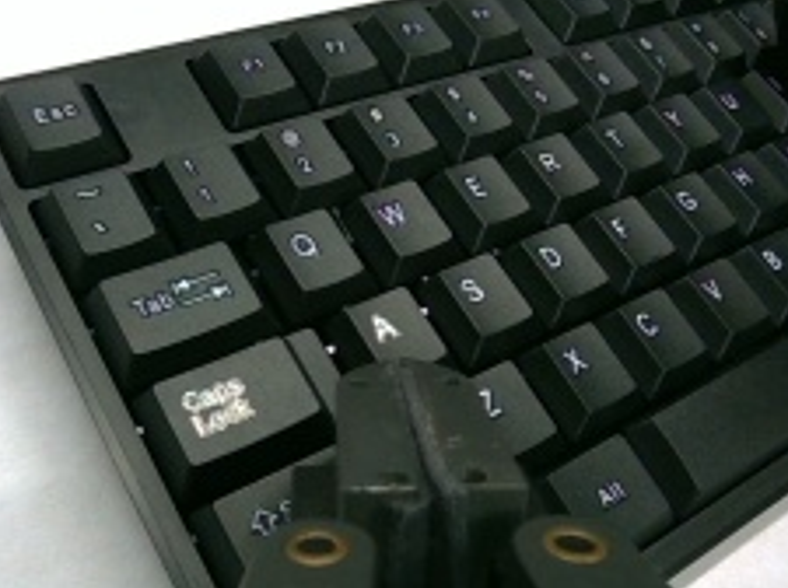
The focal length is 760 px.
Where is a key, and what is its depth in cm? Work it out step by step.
Position in the image: (180, 309)
Edge pixels: (98, 345), (246, 282)
Apparent size = sqrt((246 - 98)**2 + (345 - 282)**2) = 161 px
True size ~ 2.5 cm
Distance = focal length * true size / apparent size = 760 * 2.5 / 161 = 11.8 cm
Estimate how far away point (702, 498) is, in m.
0.126
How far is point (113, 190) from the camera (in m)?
0.124
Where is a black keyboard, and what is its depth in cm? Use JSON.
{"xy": [509, 176], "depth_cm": 15.2}
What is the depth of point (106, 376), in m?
0.113
